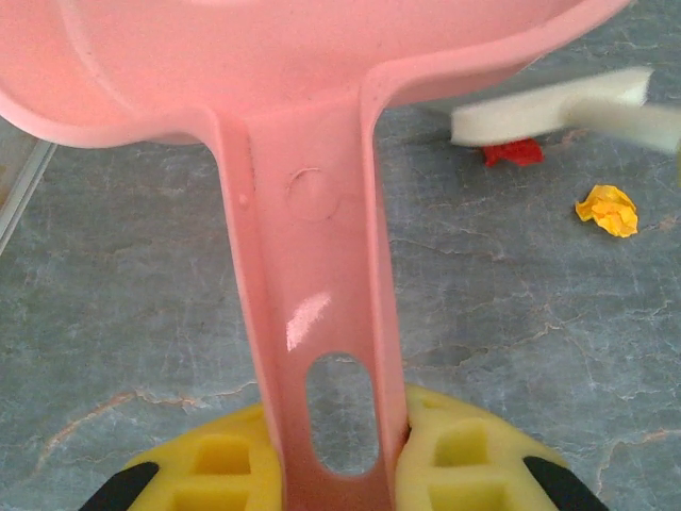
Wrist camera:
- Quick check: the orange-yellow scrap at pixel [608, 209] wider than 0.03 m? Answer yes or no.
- yes
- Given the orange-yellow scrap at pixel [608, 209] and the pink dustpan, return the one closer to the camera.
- the pink dustpan
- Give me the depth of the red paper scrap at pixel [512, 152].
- 0.367 m
